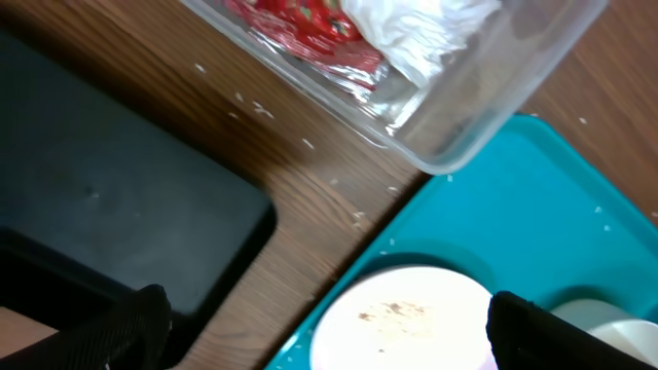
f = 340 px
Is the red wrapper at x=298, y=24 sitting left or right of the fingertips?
Left
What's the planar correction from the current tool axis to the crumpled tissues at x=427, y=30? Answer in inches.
Right 2.5 inches, up 2.7 inches
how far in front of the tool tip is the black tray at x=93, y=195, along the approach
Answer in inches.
6.6 inches
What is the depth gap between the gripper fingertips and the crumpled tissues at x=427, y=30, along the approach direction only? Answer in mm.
170 millimeters
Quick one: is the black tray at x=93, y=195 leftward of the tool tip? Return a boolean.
True
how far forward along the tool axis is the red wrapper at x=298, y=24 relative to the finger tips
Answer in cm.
17.3 centimeters
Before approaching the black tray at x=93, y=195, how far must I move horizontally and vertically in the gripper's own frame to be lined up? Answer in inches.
Left 7.6 inches, down 2.1 inches
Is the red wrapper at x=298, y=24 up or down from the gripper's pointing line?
Up
